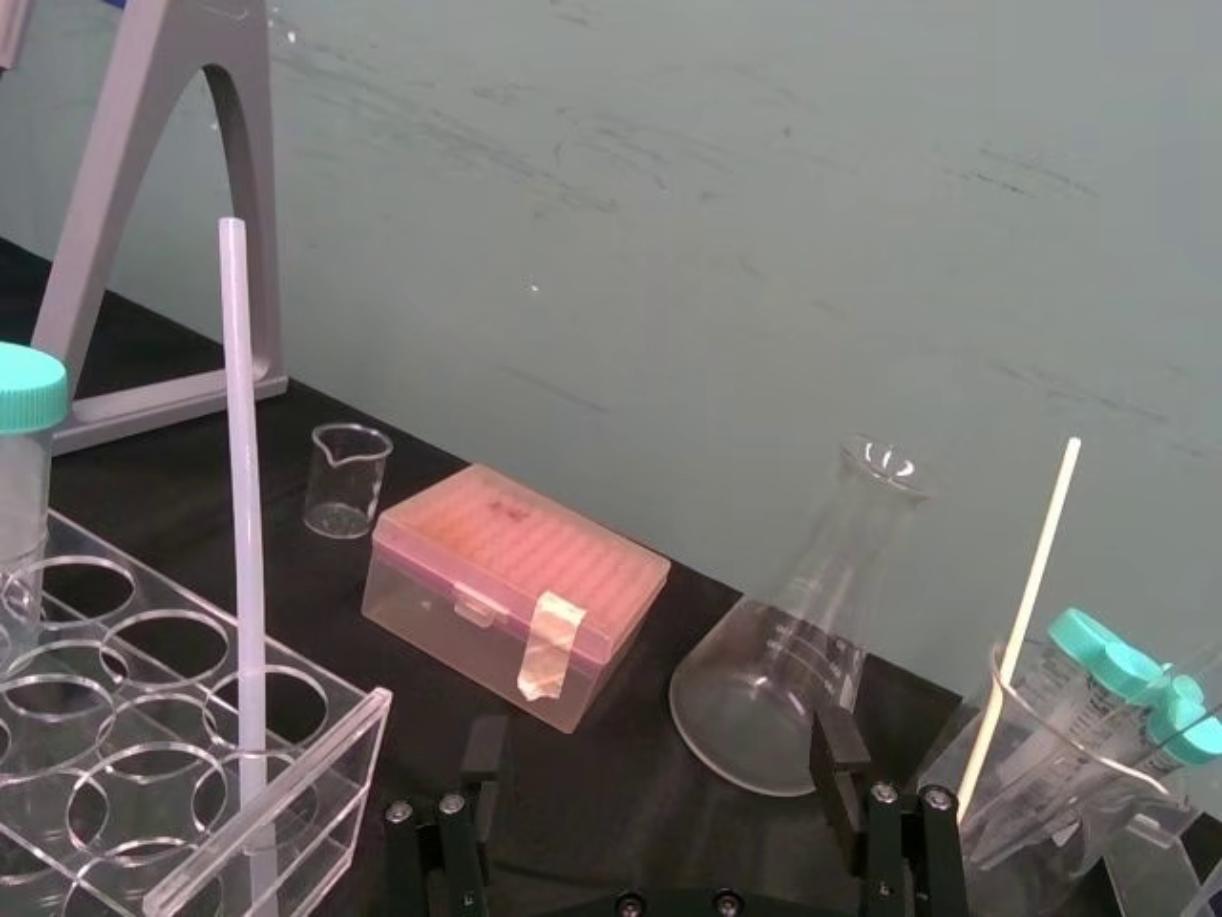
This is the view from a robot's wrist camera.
- the pink tip box, width
- 11.8 centimetres.
- From where this photo was taken, how far away is the pink tip box?
- 31.2 centimetres.
